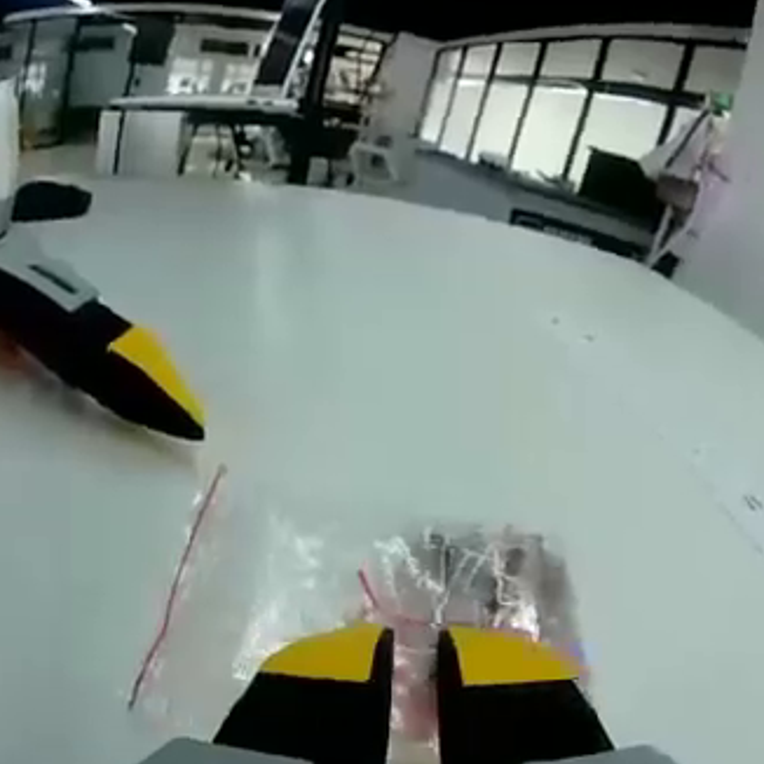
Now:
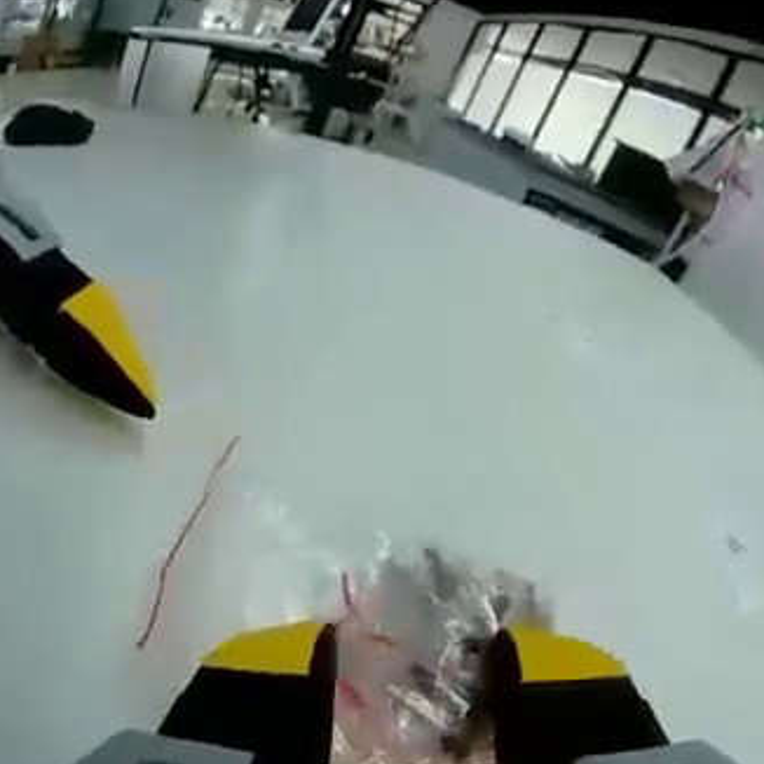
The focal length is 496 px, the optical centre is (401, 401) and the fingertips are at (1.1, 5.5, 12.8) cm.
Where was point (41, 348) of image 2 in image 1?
[90, 389]
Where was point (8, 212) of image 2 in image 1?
[45, 271]
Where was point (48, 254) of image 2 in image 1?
[88, 304]
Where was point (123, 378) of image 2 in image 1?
[174, 406]
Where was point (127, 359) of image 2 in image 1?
[176, 390]
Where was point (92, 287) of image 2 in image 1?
[134, 330]
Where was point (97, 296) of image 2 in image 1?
[140, 337]
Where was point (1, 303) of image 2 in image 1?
[48, 353]
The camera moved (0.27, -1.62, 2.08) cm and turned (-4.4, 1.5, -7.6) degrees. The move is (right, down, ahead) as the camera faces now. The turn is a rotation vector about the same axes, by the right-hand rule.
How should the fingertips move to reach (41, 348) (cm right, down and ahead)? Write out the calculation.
Match in image 1: (90, 389)
Lens distortion: large, but it has little effect on this depth
With the camera's turn undone = (90, 389) rotated by (4.4, -1.5, 7.6) degrees = (76, 307)
Shift in y = 307 - 348 = -41 px
Pixels from centre = 307 - 401 = -94 px
Depth = (focal length * move down - pixels from centre * move ahead) / shift = (496 * (-1.62) - (-94) * 2.08) / (-41) = (-803.52 - (-195.52)) / (-41) = -608 / (-41) = 14.8 cm
Right of the camera ≈ -13.4 cm
Down from the camera ≈ -2.0 cm
Offset = (right, down, depth) - fingertips = (-13.4, -2.0, 14.8) - (1.1, 5.5, 12.8) = (-14.5, -7.5, 2.0) cm
Would the fingertips close on that exact spot? no
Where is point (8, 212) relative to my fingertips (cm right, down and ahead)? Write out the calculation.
Match in image 1: (45, 271)
Lens distortion: too large to triangulate
Depth ≈ 13.7 cm
Right of the camera ≈ -15.4 cm
Down from the camera ≈ -7.4 cm
Offset = (right, down, depth) - fingertips = (-15.4, -7.4, 13.7) - (1.1, 5.5, 12.8) = (-16.5, -12.9, 0.9) cm
Would the fingertips close on that exact spot? no
